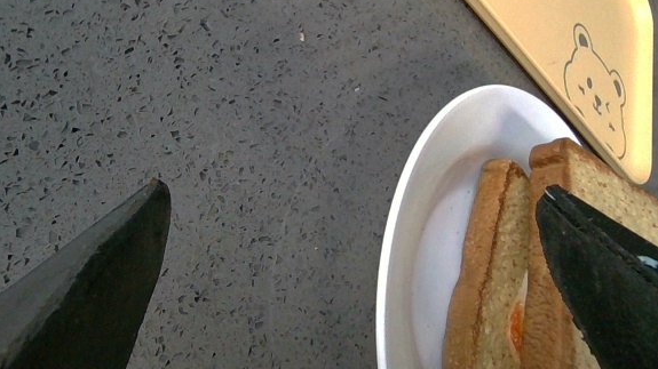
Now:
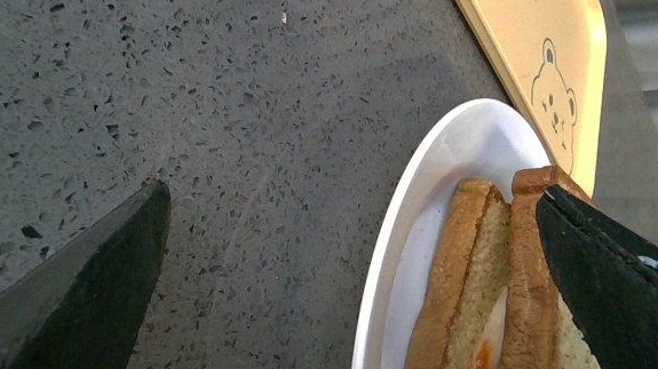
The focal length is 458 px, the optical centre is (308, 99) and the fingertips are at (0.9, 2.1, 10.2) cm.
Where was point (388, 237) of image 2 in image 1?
[398, 210]
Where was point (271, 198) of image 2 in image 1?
[305, 183]
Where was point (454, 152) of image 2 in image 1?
[467, 134]
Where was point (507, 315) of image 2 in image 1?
[529, 274]
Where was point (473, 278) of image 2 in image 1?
[501, 247]
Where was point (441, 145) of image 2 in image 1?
[448, 128]
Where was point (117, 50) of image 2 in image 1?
[173, 76]
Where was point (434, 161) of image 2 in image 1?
[444, 143]
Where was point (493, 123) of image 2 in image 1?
[506, 106]
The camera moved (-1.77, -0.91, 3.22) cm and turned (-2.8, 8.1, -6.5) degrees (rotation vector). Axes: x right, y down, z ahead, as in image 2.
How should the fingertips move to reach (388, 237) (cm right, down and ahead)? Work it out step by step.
Same point in image 1: (398, 210)
Lens distortion: small
With the camera's turn undone = (398, 210) rotated by (2.8, -8.1, 6.5) degrees = (320, 191)
Disparity in x = 320 - 388 = -68 px
Pixels from centre = 320 - 308 = 12 px
Depth = (focal length · move right - pixels from centre · move ahead) / disparity = (458 · (-1.77) - 12 · 3.22) / (-68) = (-810.66 - 38.64) / (-68) = -849.3 / (-68) = 12.5 cm
Right of the camera = (x - centre x) · depth / focal length = (388 - 308) · 12.5 / 458 = 2.2 cm
Down from the camera = (y - centre y) · depth / focal length = (237 - 99) · 12.5 / 458 = 3.8 cm
Offset = (right, down, depth) - fingertips = (2.2, 3.8, 12.5) - (0.9, 2.1, 10.2) = (1.3, 1.7, 2.3) cm
Would the fingertips close on that exact spot? no
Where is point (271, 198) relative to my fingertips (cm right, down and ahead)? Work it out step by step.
Same point in image 1: (305, 183)
Lens distortion: small
With the camera's turn undone = (305, 183) rotated by (2.8, -8.1, 6.5) degrees = (232, 156)
Disparity in y = 156 - 198 = -42 px
Pixels from centre = 156 - 99 = 57 px
Depth = (focal length · move down - pixels from centre · move ahead) / disparity = (458 · (-0.91) - 57 · 3.22) / (-42) = (-416.78 - 183.54) / (-42) = -600.32 / (-42) = 14.3 cm
Right of the camera = (x - centre x) · depth / focal length = (271 - 308) · 14.3 / 458 = -1.2 cm
Down from the camera = (y - centre y) · depth / focal length = (198 - 99) · 14.3 / 458 = 3.1 cm
Offset = (right, down, depth) - fingertips = (-1.2, 3.1, 14.3) - (0.9, 2.1, 10.2) = (-2.1, 1.0, 4.1) cm
Would the fingertips close on that exact spot? no
